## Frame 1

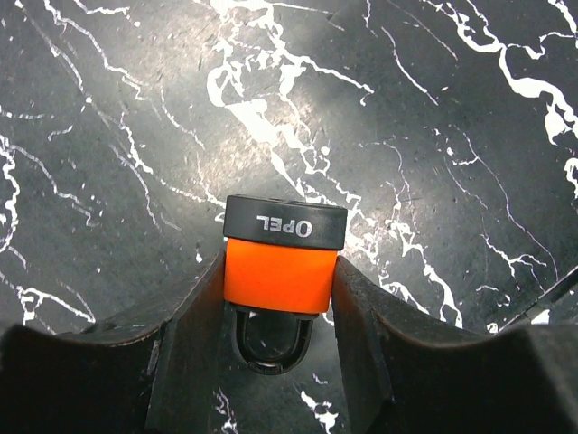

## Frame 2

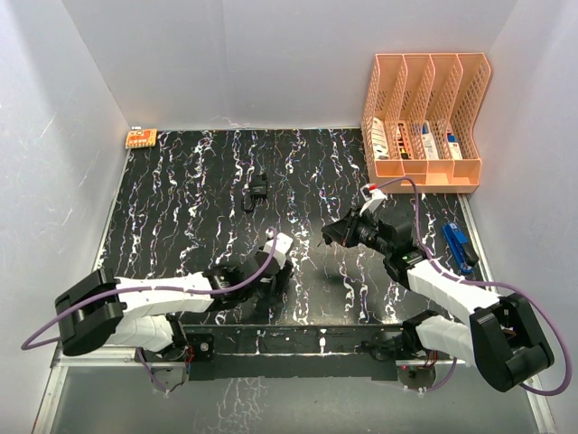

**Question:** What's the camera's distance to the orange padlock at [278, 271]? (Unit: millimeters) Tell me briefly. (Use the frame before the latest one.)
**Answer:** The camera sees the orange padlock at [278, 271] at a depth of 130 millimeters.

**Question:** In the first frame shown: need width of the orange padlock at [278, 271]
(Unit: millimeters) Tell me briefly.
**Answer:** The orange padlock at [278, 271] has a width of 40 millimeters.

